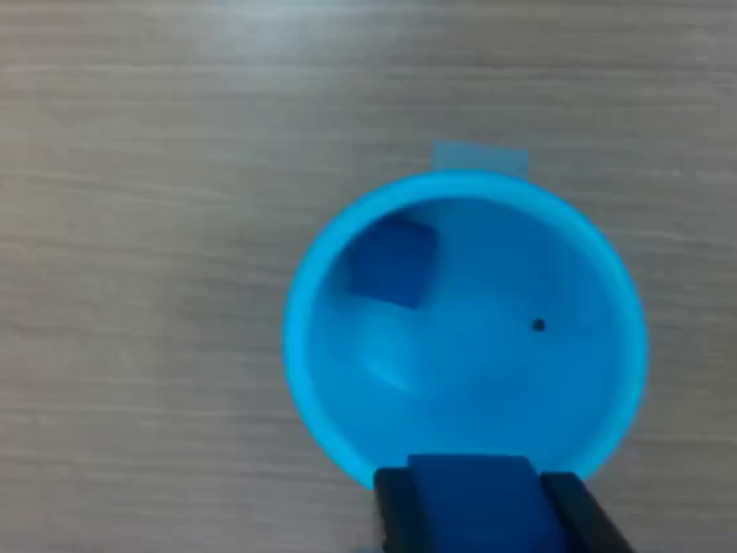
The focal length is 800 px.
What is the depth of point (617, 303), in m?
0.214
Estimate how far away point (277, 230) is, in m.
0.299
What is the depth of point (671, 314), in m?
0.287
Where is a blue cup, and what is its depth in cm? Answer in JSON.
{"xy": [465, 318], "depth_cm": 29.1}
